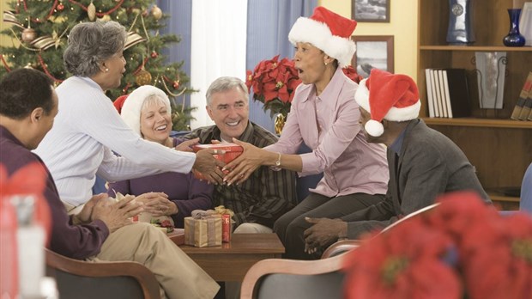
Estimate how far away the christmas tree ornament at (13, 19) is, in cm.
600.4
